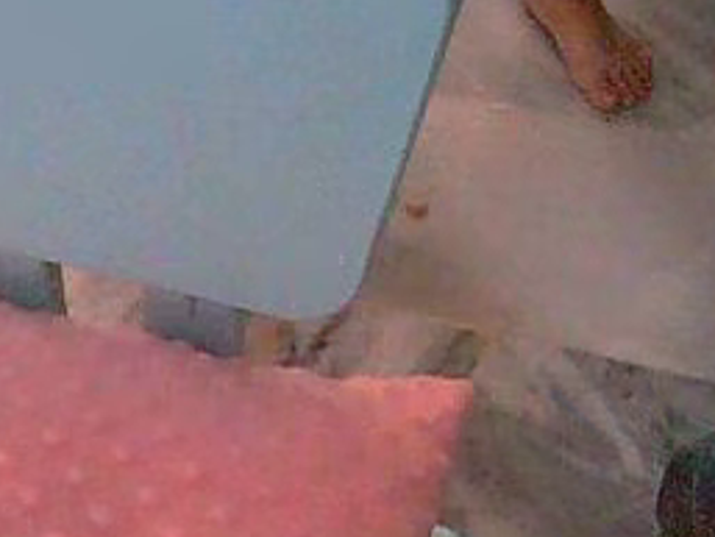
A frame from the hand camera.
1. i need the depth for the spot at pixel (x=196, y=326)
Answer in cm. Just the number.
48.8
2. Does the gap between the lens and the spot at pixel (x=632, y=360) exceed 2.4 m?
No
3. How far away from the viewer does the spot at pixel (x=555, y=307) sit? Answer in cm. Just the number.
109.6
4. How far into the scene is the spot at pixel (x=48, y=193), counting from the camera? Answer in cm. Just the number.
45.7
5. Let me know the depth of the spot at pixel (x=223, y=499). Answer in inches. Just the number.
16.3
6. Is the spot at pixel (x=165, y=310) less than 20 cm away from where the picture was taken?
No
